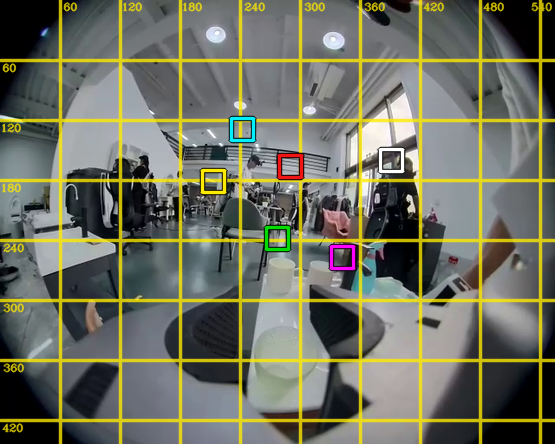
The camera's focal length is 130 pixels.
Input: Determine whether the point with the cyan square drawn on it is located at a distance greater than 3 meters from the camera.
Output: Yep.
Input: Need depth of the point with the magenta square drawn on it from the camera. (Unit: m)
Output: Depth: 2.22 meters.
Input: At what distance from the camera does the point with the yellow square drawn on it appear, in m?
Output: Somewhere near 6.36 meters.
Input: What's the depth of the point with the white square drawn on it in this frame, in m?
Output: Maybe 2.56 meters.
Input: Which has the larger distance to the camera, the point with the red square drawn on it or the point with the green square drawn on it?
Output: The more distant is the point with the red square drawn on it.
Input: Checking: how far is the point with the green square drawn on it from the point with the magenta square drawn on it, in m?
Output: Roughly 1.56 meters in a straight line.
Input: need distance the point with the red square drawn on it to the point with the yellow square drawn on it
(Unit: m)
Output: Around 4.00 meters, point to point.
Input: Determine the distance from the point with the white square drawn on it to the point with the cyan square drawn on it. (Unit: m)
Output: It comes to 6.56 meters.
